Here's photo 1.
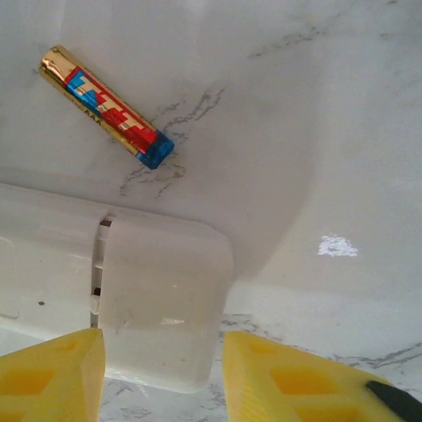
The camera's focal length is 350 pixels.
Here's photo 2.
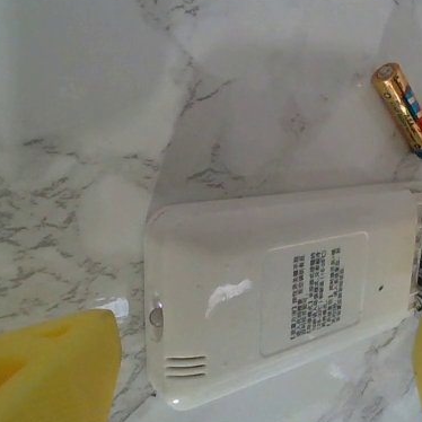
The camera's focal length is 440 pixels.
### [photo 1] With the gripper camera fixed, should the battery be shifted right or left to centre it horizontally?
Right

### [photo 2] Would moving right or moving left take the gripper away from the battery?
Left

